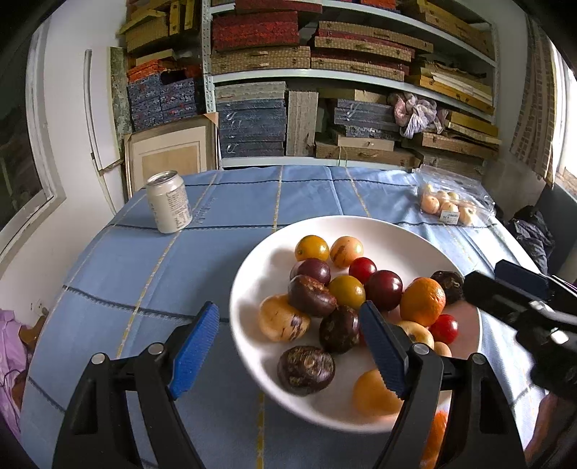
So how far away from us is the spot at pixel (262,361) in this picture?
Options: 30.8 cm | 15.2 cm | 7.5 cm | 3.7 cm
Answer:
15.2 cm
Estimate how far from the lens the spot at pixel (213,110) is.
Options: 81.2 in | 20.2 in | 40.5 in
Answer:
40.5 in
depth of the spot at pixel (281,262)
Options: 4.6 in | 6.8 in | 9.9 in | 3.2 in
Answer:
9.9 in
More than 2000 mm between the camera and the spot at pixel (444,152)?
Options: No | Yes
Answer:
No
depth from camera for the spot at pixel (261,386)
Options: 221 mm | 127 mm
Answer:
127 mm
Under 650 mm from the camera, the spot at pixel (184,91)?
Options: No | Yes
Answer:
No
